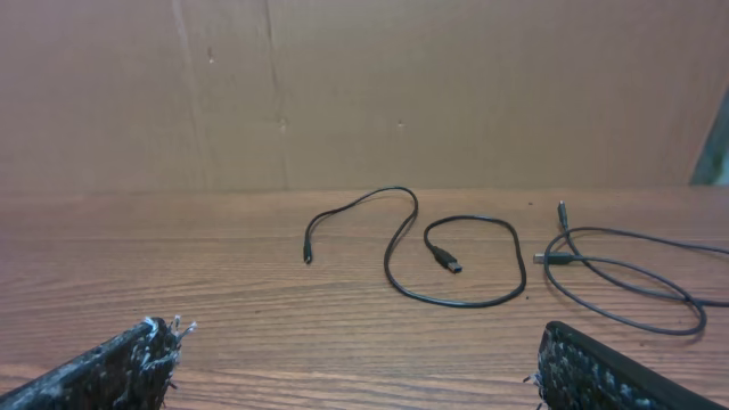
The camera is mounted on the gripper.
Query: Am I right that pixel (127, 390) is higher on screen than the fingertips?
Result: no
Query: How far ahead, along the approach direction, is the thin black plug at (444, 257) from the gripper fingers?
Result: 291 mm
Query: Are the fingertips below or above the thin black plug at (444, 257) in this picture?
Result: below
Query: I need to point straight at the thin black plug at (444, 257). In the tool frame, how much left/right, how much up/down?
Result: 94 mm to the right, then 164 mm down
